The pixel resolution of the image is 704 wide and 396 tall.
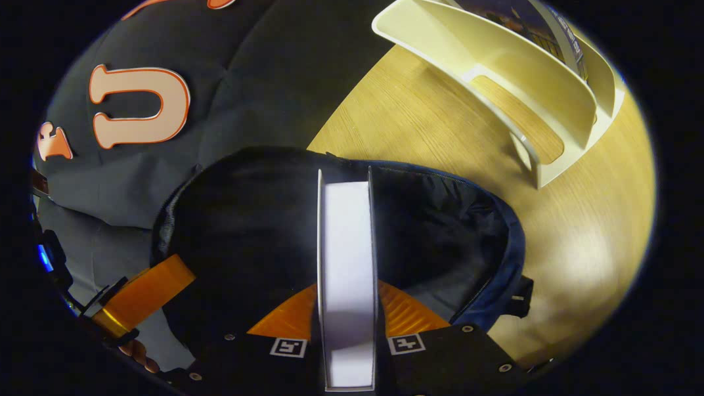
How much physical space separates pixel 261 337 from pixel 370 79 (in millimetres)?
550

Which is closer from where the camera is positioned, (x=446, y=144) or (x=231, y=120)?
(x=446, y=144)

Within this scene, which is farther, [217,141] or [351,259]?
[217,141]

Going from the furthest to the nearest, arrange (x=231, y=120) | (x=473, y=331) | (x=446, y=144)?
(x=231, y=120) > (x=446, y=144) > (x=473, y=331)

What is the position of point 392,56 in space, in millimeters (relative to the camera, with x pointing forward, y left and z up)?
(380, -101, 371)

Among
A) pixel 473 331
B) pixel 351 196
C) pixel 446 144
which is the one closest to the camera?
pixel 473 331

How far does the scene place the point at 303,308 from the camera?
0.11 metres

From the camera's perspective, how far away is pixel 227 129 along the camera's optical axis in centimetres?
42.5

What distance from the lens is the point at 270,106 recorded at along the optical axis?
437mm

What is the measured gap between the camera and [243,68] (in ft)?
1.00

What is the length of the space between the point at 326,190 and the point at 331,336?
111 mm

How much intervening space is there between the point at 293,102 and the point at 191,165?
1.151ft

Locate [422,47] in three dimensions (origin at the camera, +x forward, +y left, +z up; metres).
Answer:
(0.187, -0.092, 0.209)

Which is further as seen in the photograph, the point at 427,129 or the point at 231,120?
the point at 231,120

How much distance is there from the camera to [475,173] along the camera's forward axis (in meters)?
0.25

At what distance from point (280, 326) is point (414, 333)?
6.6 cm

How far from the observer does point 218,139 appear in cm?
43.8

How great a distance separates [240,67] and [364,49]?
0.28 meters

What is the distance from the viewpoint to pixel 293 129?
1.741 feet

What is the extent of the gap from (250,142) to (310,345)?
54.1cm

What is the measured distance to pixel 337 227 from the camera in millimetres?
135

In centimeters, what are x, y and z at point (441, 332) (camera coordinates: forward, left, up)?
(7.0, -4.1, -6.8)

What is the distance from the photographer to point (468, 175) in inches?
10.33
